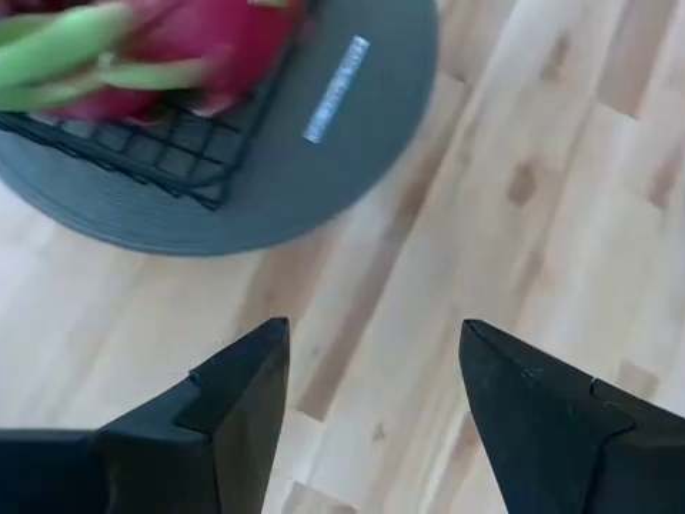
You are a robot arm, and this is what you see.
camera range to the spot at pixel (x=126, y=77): 21.3 centimeters
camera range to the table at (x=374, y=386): 31.3 centimeters
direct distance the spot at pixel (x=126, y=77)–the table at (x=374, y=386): 23.2 centimeters
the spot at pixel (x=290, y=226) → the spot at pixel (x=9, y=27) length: 18.5 centimeters
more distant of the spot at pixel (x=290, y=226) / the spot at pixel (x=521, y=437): the spot at pixel (x=290, y=226)
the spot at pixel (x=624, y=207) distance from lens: 35.9 centimeters
